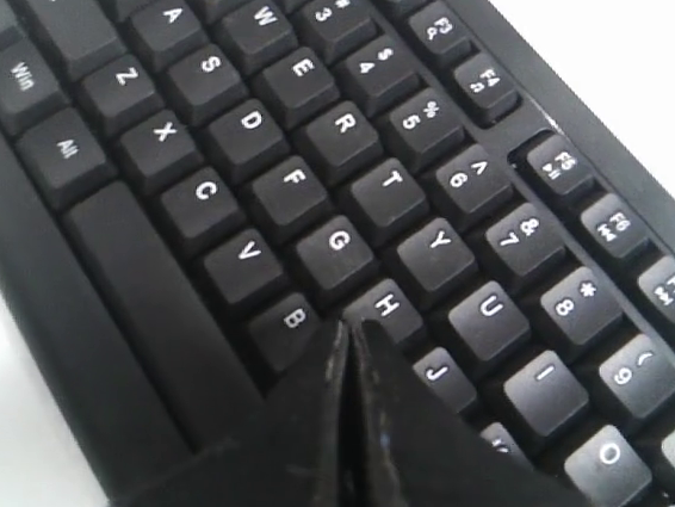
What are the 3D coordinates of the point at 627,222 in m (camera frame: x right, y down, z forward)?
(0.068, -0.007, 0.138)

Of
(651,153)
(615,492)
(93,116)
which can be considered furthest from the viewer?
(651,153)

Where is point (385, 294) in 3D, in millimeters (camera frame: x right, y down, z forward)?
(11, 9, 133)

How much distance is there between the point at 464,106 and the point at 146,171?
80 millimetres

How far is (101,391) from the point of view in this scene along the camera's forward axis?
0.131 m

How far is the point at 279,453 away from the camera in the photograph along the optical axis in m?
0.068

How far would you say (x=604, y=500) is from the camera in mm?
122

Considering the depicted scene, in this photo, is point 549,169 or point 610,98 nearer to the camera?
point 549,169

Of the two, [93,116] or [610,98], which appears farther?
[610,98]

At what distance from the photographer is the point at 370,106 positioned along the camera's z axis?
147 millimetres

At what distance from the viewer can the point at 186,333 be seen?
131mm

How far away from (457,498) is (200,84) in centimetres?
12.0

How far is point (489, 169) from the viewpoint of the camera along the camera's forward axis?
0.464 ft

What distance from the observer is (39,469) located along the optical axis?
0.140 metres

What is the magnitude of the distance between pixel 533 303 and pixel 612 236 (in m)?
0.025

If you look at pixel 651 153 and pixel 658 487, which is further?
pixel 651 153

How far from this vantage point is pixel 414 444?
7.2cm

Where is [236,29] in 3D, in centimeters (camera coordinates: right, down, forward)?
(-2.6, -5.8, 15.1)

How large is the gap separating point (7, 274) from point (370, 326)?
89mm

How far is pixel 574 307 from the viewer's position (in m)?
0.132

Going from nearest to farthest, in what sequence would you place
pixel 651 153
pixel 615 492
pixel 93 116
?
pixel 615 492 < pixel 93 116 < pixel 651 153

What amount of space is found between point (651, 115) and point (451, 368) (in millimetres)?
104
